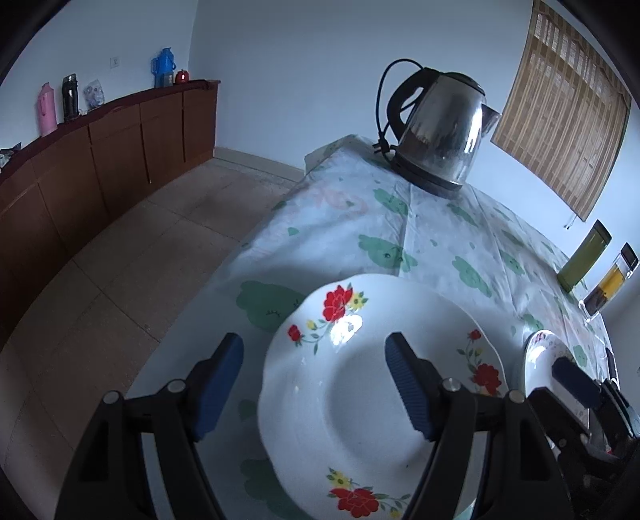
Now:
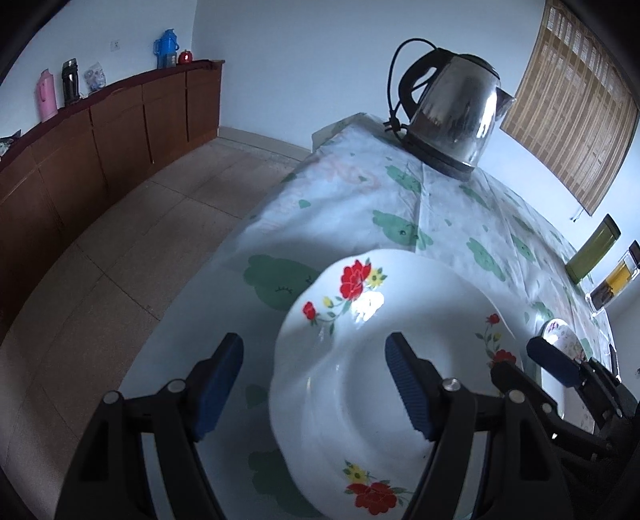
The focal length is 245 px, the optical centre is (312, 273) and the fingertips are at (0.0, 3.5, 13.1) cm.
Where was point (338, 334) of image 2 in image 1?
[321, 354]
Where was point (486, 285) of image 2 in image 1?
[471, 302]
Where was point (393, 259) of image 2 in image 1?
[374, 284]
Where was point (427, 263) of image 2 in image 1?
[408, 286]
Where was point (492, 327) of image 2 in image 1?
[473, 342]
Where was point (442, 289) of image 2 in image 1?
[423, 309]
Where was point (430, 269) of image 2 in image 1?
[411, 291]
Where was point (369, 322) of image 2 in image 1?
[351, 342]
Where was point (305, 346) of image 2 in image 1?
[291, 365]
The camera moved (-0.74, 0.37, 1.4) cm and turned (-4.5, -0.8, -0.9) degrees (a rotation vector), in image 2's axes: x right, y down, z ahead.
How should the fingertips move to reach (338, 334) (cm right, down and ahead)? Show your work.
In image 1: (321, 354)
Lens distortion: small
Corrected for the turn = (321, 354) rotated by (4.5, 0.8, 0.9) degrees = (323, 333)
Shift in x = 323 - 338 = -15 px
Pixels from centre = 323 - 312 = 11 px
Depth = (focal length · move right - pixels from centre · move ahead) / shift = (245 · (-0.74) - 11 · 1.4) / (-15) = (-181.3 - 15.4) / (-15) = -196.7 / (-15) = 13.1 cm
Right of the camera = (x - centre x) · depth / focal length = (338 - 312) · 13.1 / 245 = 1.4 cm
Down from the camera = (y - centre y) · depth / focal length = (334 - 273) · 13.1 / 245 = 3.3 cm
From the fingertips = (right, down, depth) - fingertips = (1.4, 3.3, 13.1) - (0.0, 3.5, 13.1) = (1.4, -0.2, 0.0) cm
Is that point where the fingertips would close? yes
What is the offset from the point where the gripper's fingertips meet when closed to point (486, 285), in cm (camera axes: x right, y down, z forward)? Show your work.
In image 1: (471, 302)
Lens distortion: too large to triangulate
Estimated depth ≈ 21.0 cm
Right of the camera ≈ 18.3 cm
Down from the camera ≈ 1.3 cm
From the fingertips = (right, down, depth) - fingertips = (18.3, 1.3, 21.0) - (0.0, 3.5, 13.1) = (18.3, -2.2, 7.9) cm
Is that point where the fingertips would close? no
